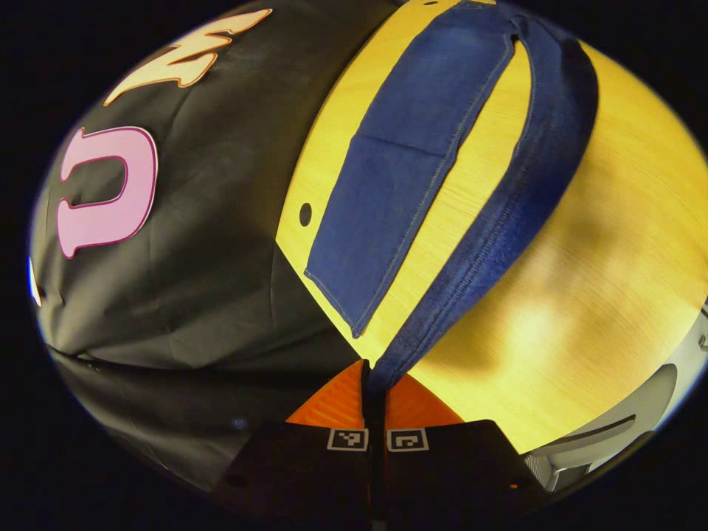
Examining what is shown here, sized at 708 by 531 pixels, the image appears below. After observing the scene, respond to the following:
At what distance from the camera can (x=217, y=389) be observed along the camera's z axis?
50.0 centimetres

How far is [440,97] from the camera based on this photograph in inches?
7.72

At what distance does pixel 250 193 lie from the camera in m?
0.488

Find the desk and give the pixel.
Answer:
(614,243)

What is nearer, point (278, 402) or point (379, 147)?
point (379, 147)

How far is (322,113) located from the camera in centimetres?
41.3

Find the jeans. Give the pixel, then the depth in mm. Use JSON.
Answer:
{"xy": [416, 154], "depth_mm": 235}

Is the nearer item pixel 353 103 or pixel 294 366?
pixel 353 103

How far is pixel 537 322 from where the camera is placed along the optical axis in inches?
5.90

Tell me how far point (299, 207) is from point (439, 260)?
35.1 cm

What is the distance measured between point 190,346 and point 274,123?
29.02 inches

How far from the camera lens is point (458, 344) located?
212 millimetres

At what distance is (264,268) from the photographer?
65.0 centimetres

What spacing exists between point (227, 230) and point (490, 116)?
1.847ft

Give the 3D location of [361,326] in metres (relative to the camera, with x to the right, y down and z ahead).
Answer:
(0.010, 0.097, 0.322)

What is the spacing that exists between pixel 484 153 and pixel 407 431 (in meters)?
0.245

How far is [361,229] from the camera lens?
1.029 ft

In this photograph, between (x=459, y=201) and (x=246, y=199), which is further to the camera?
(x=246, y=199)

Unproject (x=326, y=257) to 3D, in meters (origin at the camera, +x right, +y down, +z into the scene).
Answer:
(-0.046, -0.015, 0.386)
